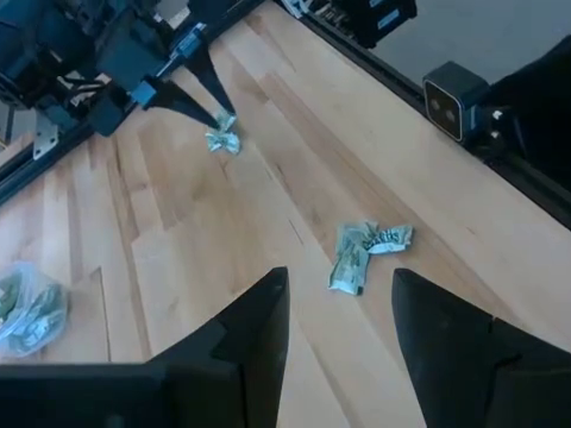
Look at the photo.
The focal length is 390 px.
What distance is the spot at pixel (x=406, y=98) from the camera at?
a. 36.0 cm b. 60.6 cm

a

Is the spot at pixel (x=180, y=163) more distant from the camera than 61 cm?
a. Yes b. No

b

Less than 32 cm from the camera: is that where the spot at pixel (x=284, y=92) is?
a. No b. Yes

a

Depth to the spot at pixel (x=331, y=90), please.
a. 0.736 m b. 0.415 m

b

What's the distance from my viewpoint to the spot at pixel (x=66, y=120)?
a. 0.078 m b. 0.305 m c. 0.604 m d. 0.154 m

c

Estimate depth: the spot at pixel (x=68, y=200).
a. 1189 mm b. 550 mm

b

